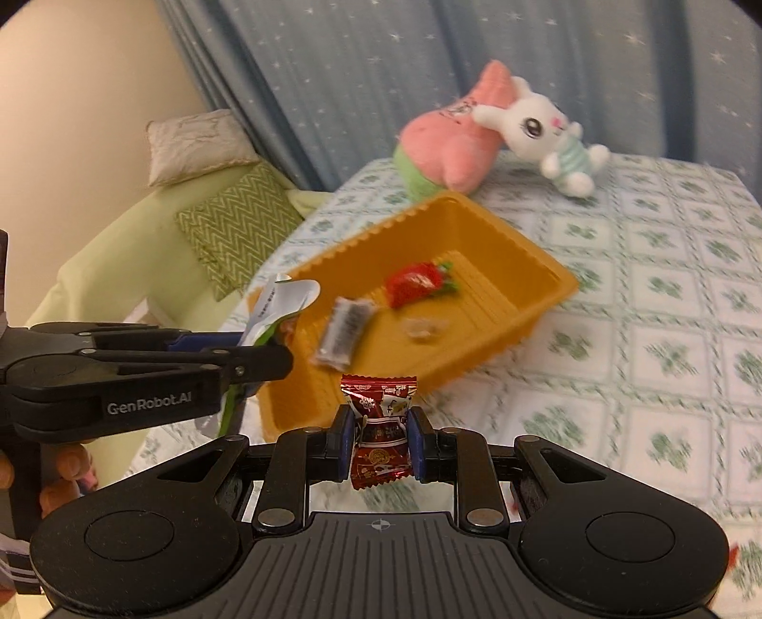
**Sorting detections by x ascending, would the white rabbit plush come after or before an object sitting exactly at the image centre?**
after

**Suppose the photo is turned upside down. Does the dark red candy packet @ (381, 428) end up nearer the top than the dark snack bar?**
yes

**Which side edge of the image, left or right, would the green floral cloth @ (667, 310) reach if pushed sideways along the longest route out?**
left

**If a finger tracing straight across the picture must touch the dark snack bar before the white rabbit plush, does it start from the right or left?**
left

**Assuming x increases rightward, does the green floral cloth @ (667, 310) have a smaller x-coordinate than the image's centre pixel?**
no

